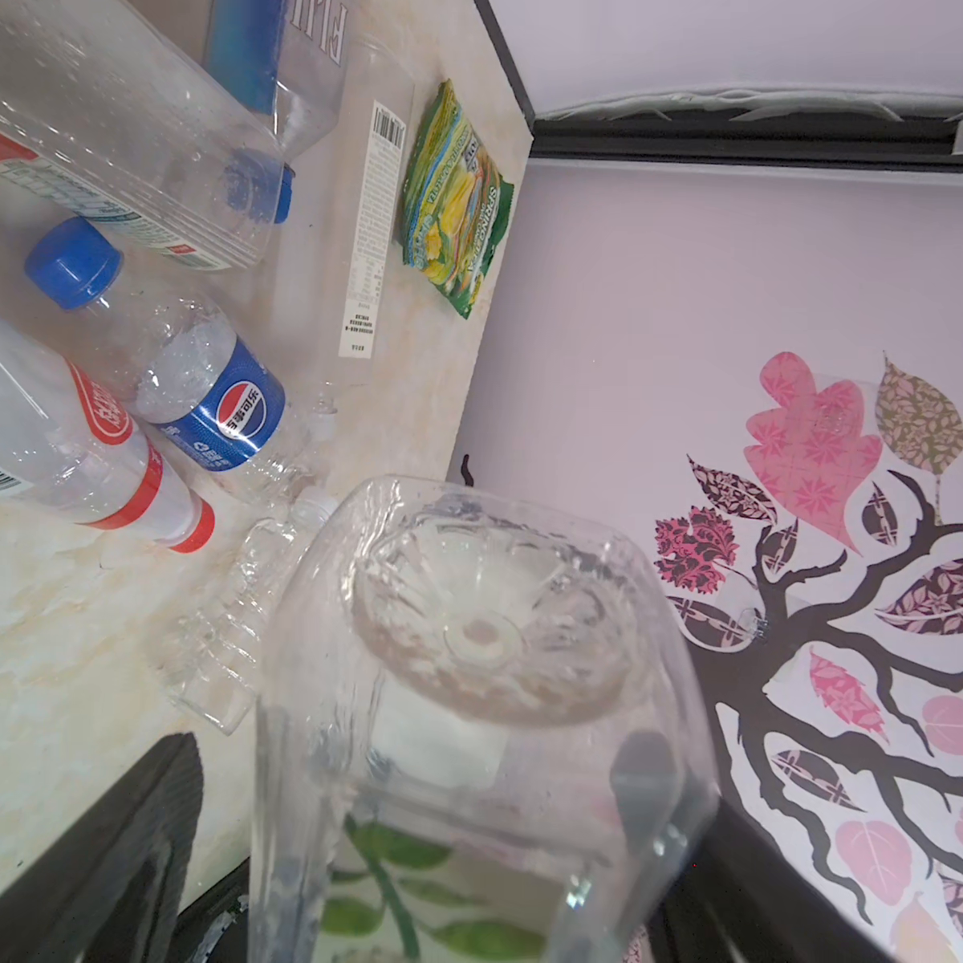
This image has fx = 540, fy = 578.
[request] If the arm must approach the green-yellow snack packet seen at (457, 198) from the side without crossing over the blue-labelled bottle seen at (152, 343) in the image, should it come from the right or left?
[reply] right
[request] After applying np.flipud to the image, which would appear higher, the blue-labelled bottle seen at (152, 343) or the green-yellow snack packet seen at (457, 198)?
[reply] the blue-labelled bottle
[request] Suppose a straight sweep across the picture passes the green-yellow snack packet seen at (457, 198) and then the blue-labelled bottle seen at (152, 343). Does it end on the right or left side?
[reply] left
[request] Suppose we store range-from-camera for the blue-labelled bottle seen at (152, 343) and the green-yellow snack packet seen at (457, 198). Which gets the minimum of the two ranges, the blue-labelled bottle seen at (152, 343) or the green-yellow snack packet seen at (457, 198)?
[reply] the blue-labelled bottle
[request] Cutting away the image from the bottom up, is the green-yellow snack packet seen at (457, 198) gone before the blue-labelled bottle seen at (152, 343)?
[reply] no
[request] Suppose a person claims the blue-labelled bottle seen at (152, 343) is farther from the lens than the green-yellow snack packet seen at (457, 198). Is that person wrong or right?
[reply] wrong
